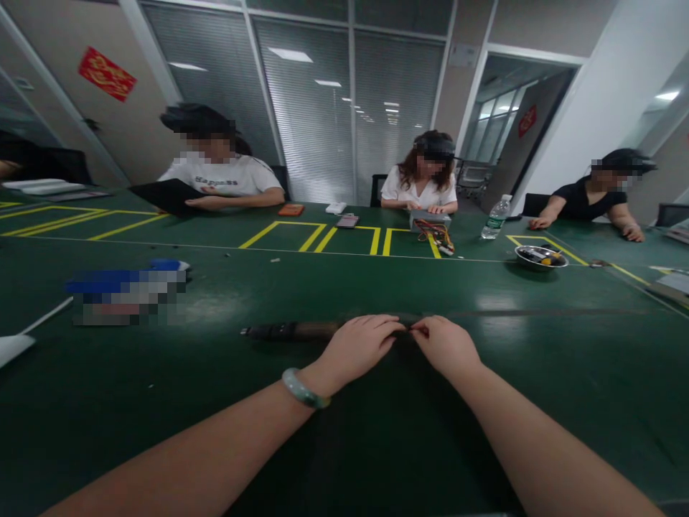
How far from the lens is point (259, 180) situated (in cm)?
122.1

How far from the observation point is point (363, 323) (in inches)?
14.45

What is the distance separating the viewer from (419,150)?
0.961 meters

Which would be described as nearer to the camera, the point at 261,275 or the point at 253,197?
the point at 261,275

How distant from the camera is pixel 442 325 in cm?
32.6

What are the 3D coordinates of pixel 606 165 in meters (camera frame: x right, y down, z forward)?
(1.326, -0.645, 0.812)

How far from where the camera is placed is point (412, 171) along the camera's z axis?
41.46 inches

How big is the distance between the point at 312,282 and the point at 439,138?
930 millimetres

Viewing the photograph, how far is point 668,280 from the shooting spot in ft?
1.363

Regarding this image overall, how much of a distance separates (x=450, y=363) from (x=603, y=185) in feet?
4.990

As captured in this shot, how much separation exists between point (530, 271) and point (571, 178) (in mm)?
2383

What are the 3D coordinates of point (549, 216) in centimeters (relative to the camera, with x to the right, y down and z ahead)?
(101.0, -28.4, 87.5)

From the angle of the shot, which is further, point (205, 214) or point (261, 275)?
point (205, 214)

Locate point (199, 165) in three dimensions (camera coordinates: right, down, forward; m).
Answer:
(-0.639, -0.575, 1.255)

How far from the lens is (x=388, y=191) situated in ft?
3.916

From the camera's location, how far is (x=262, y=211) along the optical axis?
48.47 inches

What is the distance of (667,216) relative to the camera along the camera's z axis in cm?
121.8

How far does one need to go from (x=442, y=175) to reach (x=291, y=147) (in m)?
2.410

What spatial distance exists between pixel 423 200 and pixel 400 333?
1030 millimetres

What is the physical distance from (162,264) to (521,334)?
0.852 metres
